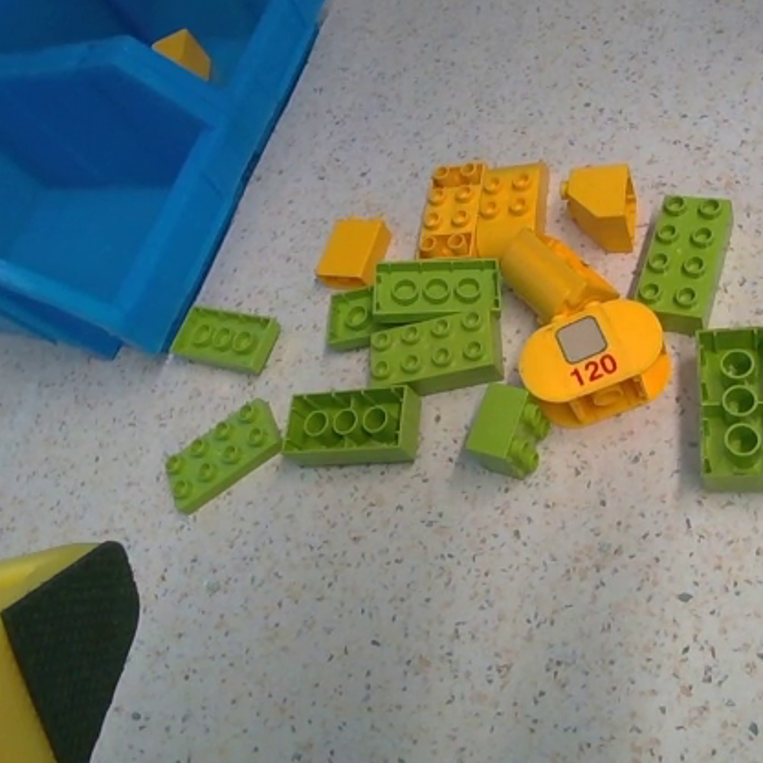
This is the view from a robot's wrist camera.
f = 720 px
To check whether a tray fits between them, you run a ruler from the small green lego at (x=219, y=459) toward the green brick at (x=683, y=254). Which way in the picture does it point, right or left?

Right.

Suppose the image were accidentally flipped horizontally. Would the small green lego at (x=219, y=459) then show up to the right or left of the green brick at (x=683, y=254)?

Right.

